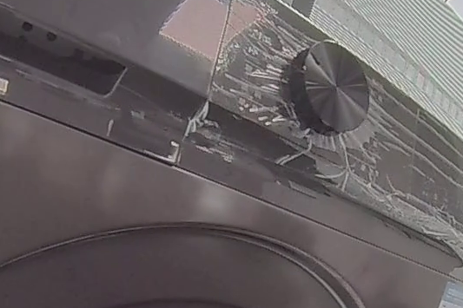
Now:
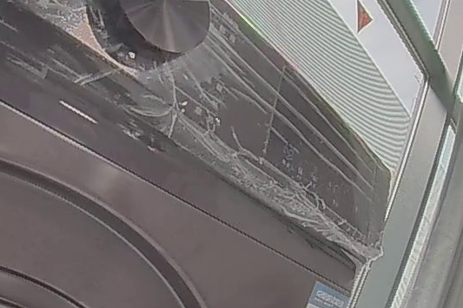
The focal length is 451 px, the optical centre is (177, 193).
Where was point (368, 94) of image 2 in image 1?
[462, 62]
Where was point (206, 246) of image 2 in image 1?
[367, 268]
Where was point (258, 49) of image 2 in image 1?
[398, 100]
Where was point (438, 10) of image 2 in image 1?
out of view
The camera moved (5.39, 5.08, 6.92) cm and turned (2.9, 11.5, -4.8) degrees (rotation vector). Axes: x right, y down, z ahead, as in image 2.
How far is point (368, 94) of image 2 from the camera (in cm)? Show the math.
Match in image 1: (462, 62)
Lens distortion: too large to triangulate
Estimated depth ≈ 173.7 cm
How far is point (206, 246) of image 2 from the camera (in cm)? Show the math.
Match in image 1: (367, 268)
Lens distortion: too large to triangulate
Estimated depth ≈ 27.4 cm
